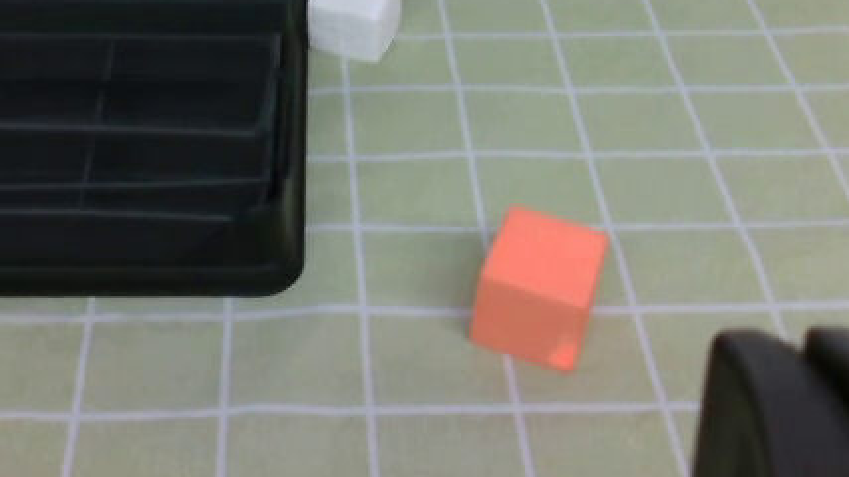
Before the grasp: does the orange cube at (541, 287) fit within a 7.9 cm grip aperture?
yes
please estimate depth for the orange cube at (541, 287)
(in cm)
42.0 cm
